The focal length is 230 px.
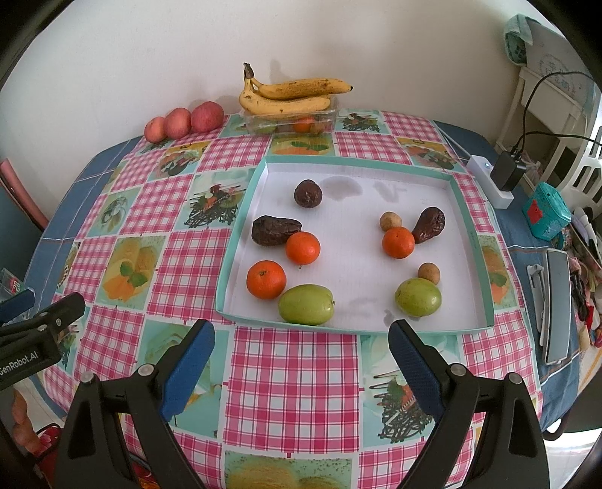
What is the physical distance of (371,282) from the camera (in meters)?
0.236

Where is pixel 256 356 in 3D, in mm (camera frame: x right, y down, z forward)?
(-42, 95, 206)

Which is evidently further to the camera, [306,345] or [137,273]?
[137,273]

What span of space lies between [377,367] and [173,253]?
0.277m

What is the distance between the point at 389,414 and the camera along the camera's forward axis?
0.540ft

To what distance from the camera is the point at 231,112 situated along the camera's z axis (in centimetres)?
48.2

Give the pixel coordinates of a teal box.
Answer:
(549,216)

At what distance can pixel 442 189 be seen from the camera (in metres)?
0.300

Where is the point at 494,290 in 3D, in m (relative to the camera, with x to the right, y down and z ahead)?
(0.252, 0.042, 0.219)

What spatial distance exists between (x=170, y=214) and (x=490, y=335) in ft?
1.543

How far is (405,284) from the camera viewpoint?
0.206 meters

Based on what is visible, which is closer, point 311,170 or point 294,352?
point 294,352

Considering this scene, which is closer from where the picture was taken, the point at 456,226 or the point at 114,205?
the point at 456,226

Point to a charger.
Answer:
(497, 177)

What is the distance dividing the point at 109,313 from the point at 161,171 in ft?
0.934

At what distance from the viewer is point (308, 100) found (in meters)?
0.346

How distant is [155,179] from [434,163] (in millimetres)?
513

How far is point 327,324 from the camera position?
0.217 metres

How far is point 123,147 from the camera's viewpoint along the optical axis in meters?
0.488
